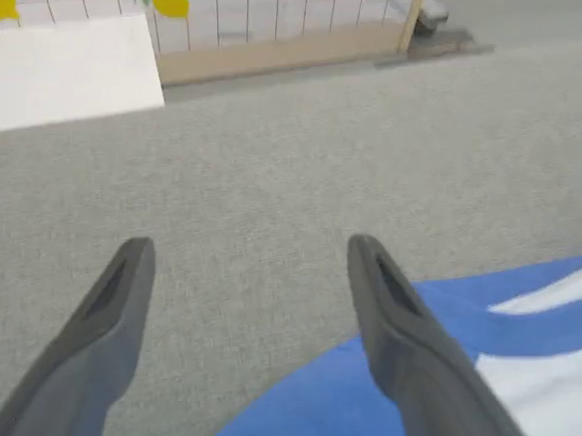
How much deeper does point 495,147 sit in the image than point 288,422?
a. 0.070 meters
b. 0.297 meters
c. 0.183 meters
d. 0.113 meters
d
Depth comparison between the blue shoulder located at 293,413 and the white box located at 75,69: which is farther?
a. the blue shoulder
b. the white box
b
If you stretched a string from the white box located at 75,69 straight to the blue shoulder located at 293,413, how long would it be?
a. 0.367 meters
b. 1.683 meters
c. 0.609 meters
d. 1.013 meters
c
